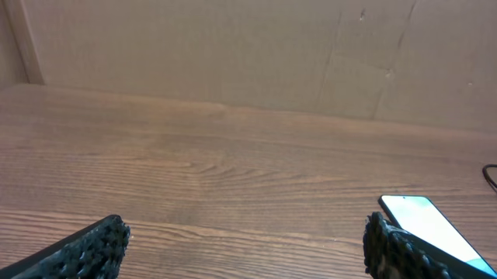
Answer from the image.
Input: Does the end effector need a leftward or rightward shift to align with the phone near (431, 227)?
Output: Right.
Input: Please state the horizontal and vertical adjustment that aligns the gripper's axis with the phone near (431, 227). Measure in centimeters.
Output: 23.5 cm right and 17.1 cm down.
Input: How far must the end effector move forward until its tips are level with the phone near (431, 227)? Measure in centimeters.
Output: 16.9 cm.
